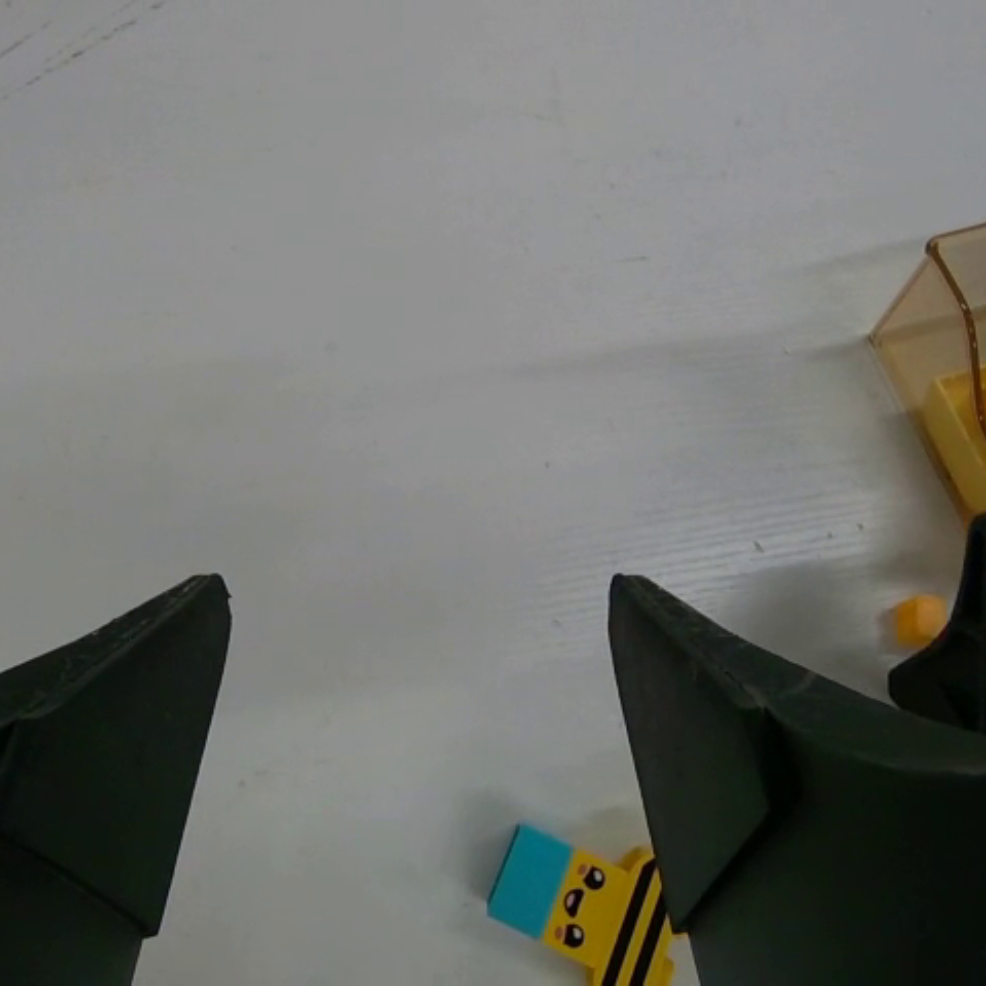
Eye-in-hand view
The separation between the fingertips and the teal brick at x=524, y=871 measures 16.2 centimetres.
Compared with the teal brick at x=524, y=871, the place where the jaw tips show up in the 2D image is higher.
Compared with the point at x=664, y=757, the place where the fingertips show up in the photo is higher.
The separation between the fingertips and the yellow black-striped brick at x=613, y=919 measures 17.4 centimetres.
